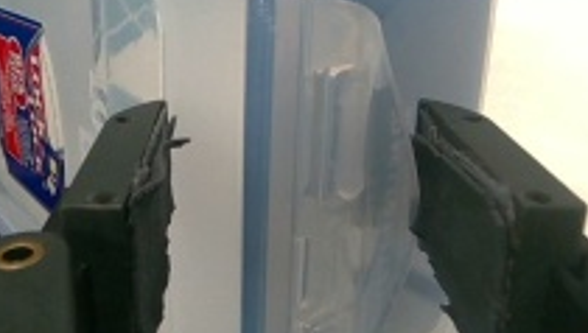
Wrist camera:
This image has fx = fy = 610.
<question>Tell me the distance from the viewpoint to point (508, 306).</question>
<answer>Close to 7.7 cm.</answer>
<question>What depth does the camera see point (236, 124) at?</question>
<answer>Around 9.4 cm.</answer>
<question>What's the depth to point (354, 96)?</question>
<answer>Somewhere near 9.6 cm.</answer>
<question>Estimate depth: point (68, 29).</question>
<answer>15.8 cm, roughly.</answer>
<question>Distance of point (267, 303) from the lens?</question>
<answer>9.6 cm, roughly.</answer>
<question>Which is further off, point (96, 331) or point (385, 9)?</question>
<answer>Point (385, 9) is more distant.</answer>
